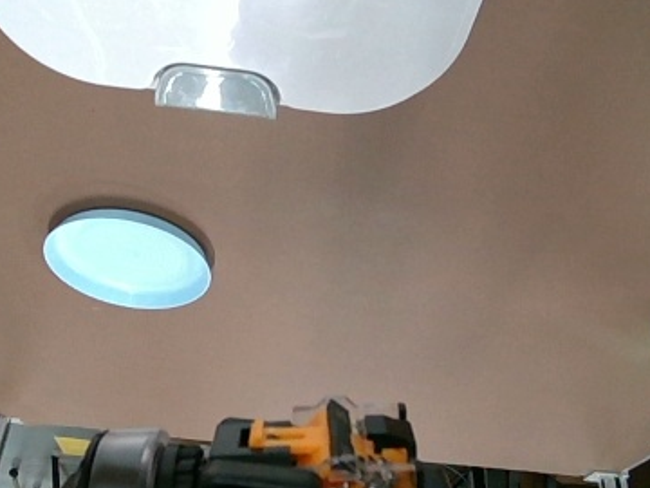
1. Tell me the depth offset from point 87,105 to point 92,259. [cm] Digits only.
19.2
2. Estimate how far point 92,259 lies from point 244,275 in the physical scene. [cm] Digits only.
17.3
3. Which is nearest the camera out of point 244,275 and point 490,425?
point 244,275
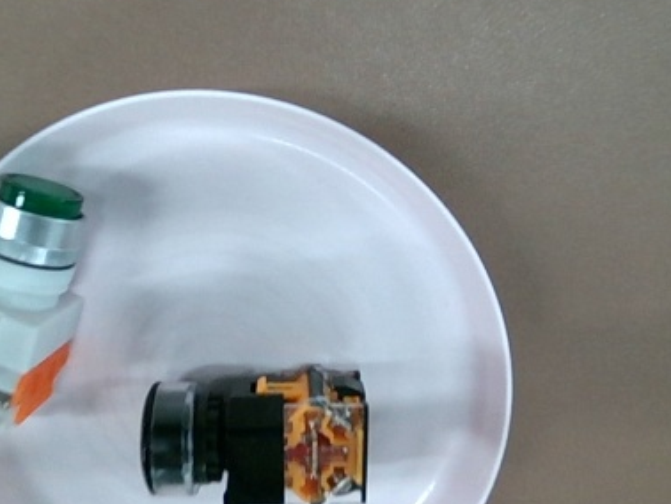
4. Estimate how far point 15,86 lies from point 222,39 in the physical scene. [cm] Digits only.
6.6
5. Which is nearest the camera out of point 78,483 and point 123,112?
point 123,112
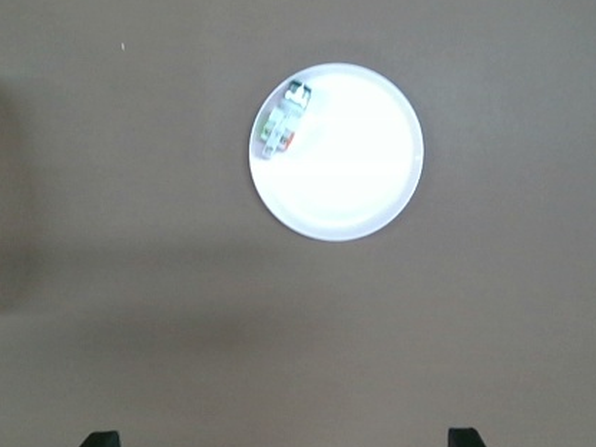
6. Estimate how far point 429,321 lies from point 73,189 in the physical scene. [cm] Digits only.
42.0
